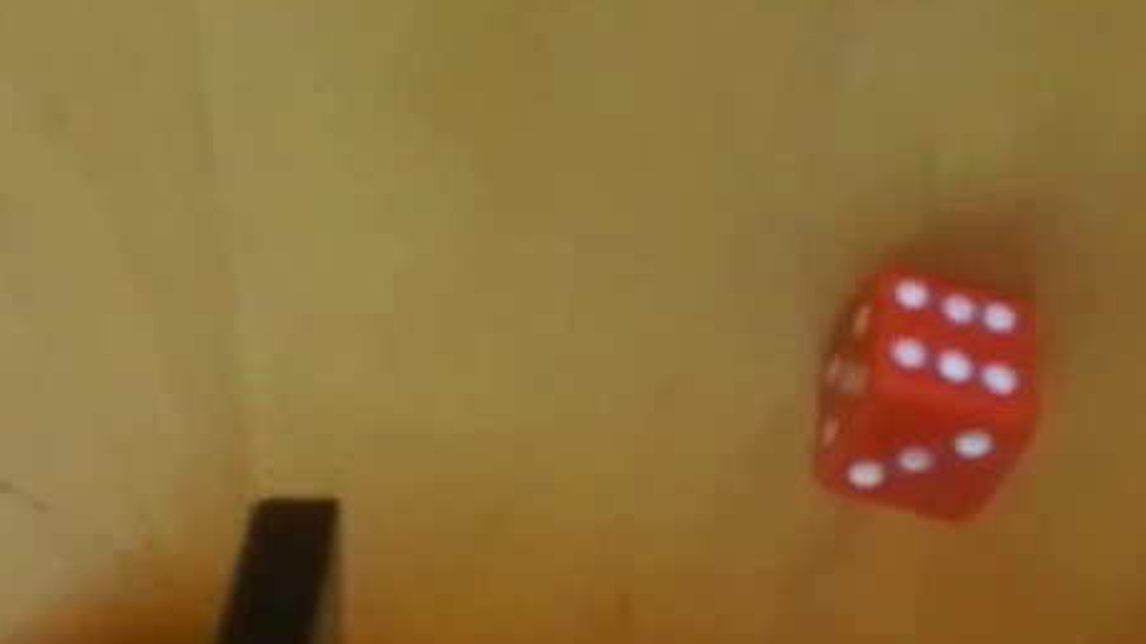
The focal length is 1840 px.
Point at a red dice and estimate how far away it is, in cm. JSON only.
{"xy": [926, 382], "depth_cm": 15.5}
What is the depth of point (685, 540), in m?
0.199
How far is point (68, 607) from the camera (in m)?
0.228
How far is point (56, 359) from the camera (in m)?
0.193
